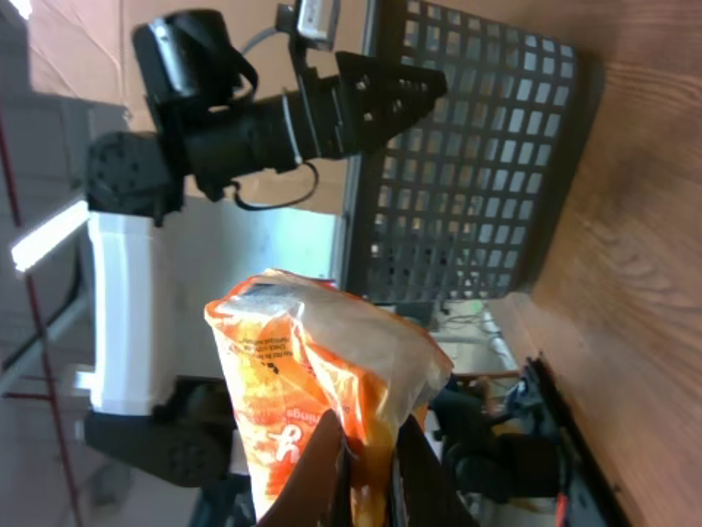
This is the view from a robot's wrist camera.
Q1. how much further back is the spot at x=132, y=316 compared to the spot at x=424, y=479
I need it in centimetres.
A1. I'd say 34.8 cm.

Q2. how much further back is the spot at x=585, y=229 compared to the spot at x=666, y=338
I need it in centimetres.
A2. I'd say 14.7 cm.

Q3. how much further back is the spot at x=51, y=472 compared to the spot at x=119, y=253
I need it in centimetres.
A3. I'd say 338.9 cm.

Q4. Estimate the camera's range to the spot at x=651, y=473. I need it in centimetres.
A4. Roughly 38.2 cm from the viewpoint.

Q5. Estimate how far the spot at x=132, y=316 lies from the spot at x=651, y=473 in the physical scene. I need it in centimetres.
A5. Close to 45.9 cm.

Q6. Next, the distance between the spot at x=119, y=253 and the spot at x=585, y=229. I need it in centimetres.
A6. 47.9 cm or so.

